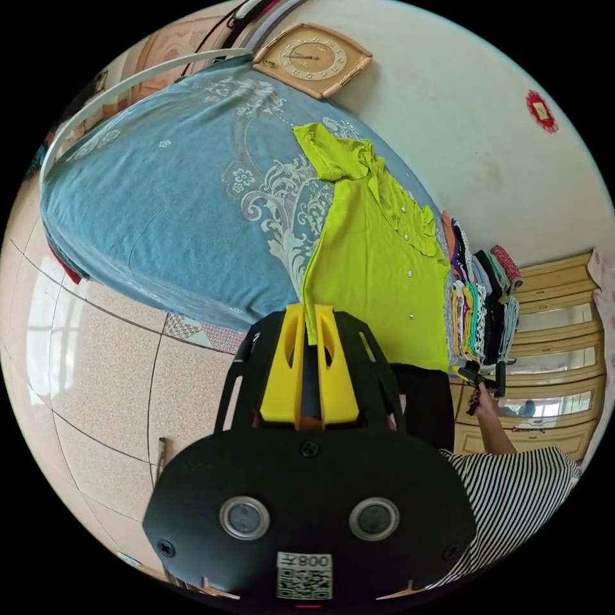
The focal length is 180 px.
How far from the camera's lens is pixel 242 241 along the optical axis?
0.278 m

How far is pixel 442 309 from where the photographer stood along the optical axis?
0.731 metres

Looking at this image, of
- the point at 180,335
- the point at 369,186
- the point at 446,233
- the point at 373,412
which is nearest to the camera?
the point at 373,412

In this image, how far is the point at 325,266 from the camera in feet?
1.189

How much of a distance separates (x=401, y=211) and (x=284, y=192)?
54.9cm

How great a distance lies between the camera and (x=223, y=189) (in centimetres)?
26.3

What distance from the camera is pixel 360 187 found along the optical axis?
47.2 centimetres

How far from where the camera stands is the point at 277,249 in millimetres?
310

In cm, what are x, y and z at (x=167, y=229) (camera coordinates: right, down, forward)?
(-22.2, -13.1, 21.1)

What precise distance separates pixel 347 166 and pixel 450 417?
0.961 m

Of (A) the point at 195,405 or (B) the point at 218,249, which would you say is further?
(A) the point at 195,405

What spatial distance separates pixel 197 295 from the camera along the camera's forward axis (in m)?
0.270

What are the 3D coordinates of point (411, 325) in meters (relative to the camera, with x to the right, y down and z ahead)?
(0.336, 0.037, 0.537)

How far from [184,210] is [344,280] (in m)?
0.344

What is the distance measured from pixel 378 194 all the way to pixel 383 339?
1.546 feet

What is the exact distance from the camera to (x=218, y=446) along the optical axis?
4.5 cm

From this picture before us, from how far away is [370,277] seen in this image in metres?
0.442

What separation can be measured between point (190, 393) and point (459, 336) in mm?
1449

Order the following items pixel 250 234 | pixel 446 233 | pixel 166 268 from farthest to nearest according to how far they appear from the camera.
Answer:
pixel 446 233
pixel 250 234
pixel 166 268

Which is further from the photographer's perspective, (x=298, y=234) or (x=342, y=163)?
(x=342, y=163)

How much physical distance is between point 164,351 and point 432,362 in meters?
1.178

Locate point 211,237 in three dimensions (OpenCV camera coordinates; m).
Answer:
(-0.158, -0.123, 0.251)

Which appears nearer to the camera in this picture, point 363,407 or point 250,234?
point 363,407
